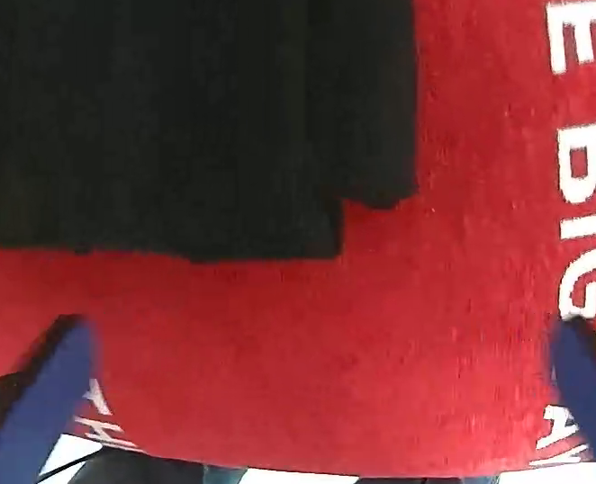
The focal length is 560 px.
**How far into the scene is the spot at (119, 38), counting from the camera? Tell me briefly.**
About 0.176 m from the camera.

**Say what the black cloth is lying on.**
a red surface with white lettering

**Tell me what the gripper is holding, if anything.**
The gripper doesn't appear to be holding anything between its blue fingers.

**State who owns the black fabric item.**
The photo can't show who owns the black fabric item.

